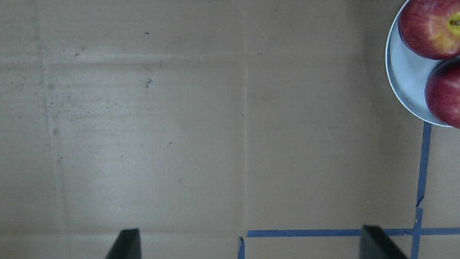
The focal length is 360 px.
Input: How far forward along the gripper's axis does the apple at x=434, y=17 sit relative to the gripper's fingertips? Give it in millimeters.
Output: approx. 221 millimeters
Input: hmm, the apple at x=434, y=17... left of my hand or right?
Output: right
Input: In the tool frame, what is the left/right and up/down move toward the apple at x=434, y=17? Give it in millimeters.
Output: right 203 millimeters; up 127 millimeters
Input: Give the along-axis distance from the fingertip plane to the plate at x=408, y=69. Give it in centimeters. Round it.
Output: approx. 29 centimeters
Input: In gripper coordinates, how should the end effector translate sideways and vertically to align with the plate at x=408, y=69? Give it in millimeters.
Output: right 213 millimeters; up 75 millimeters
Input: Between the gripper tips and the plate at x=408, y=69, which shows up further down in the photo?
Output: the gripper tips
